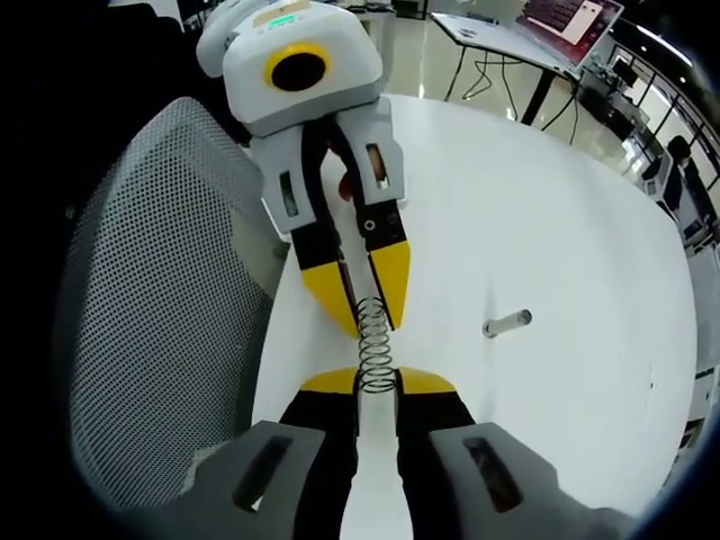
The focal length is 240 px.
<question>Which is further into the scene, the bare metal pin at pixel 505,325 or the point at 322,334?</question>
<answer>the point at 322,334</answer>
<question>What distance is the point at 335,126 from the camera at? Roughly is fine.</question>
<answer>117 mm</answer>
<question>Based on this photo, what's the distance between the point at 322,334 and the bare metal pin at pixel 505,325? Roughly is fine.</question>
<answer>150 mm</answer>
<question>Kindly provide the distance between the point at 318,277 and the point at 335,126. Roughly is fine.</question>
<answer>85 mm</answer>
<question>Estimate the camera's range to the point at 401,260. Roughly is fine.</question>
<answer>122 mm</answer>
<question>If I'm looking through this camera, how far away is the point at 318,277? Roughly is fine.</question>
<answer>124 mm</answer>
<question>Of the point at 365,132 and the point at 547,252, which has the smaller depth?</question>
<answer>the point at 365,132</answer>
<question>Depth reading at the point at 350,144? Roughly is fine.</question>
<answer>115 mm</answer>
